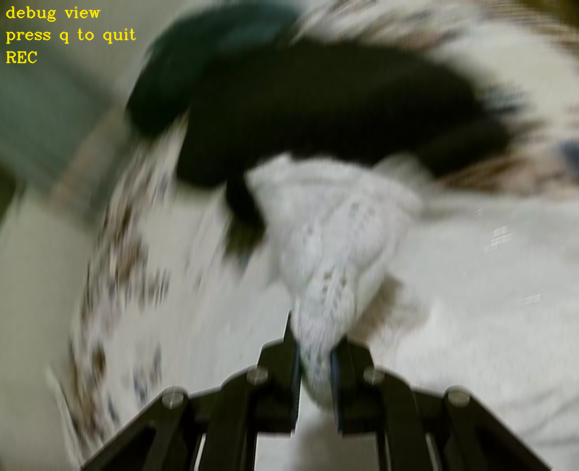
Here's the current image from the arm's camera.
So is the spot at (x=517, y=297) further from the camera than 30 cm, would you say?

No

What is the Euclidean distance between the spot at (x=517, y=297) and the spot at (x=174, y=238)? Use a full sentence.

In the real scene, the spot at (x=517, y=297) and the spot at (x=174, y=238) are separated by 48.1 cm, point to point.

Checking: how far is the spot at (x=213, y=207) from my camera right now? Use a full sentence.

The picture puts the spot at (x=213, y=207) at a depth of 41.8 cm.

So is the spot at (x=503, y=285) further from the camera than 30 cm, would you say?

No

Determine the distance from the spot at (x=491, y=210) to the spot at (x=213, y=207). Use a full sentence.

The spot at (x=491, y=210) and the spot at (x=213, y=207) are 36.9 cm apart.

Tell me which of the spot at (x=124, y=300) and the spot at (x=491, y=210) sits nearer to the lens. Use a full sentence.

Comparing the spot at (x=124, y=300) with the spot at (x=491, y=210), the nearer to the camera is the spot at (x=491, y=210).

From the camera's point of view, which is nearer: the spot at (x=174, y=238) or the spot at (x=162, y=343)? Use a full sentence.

Of the spot at (x=162, y=343) and the spot at (x=174, y=238), the one nearer the lens is the spot at (x=162, y=343).

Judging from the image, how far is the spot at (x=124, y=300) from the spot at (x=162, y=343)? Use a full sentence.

The distance of the spot at (x=124, y=300) from the spot at (x=162, y=343) is about 21.8 cm.

